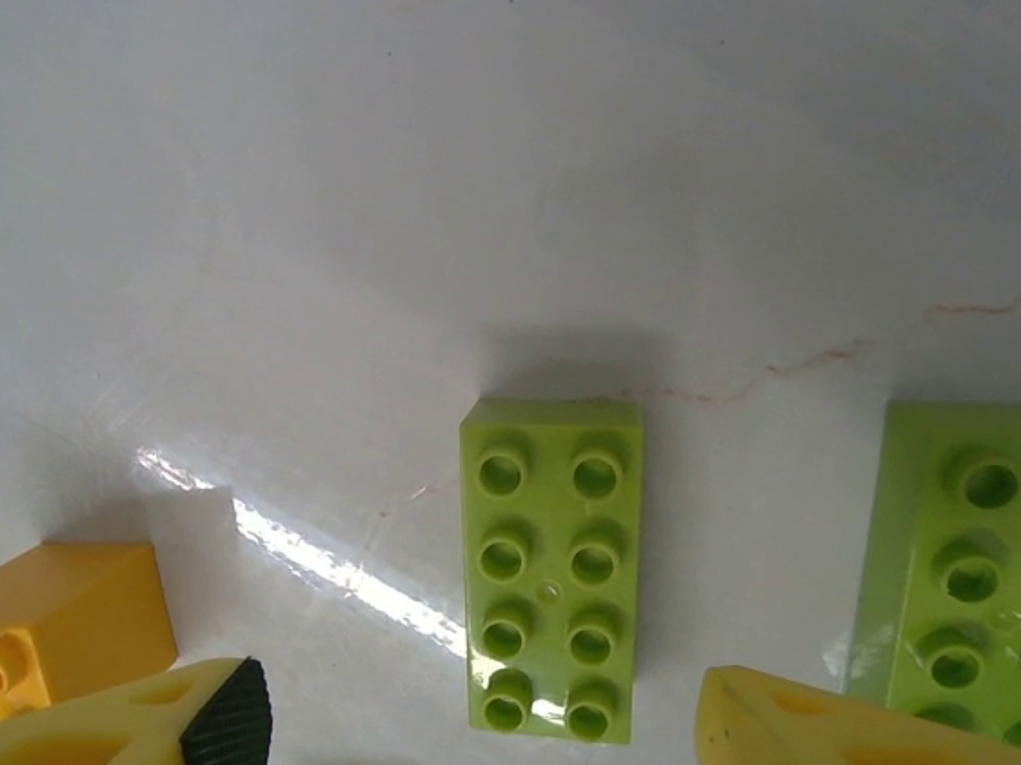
Where in the image can you see an orange block? Answer: (39, 636)
Point to an oblong lime-green brick, then give the depth in inches. Answer: (551, 566), 5.3 in
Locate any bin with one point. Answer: I don't see the bin anywhere in the frame.
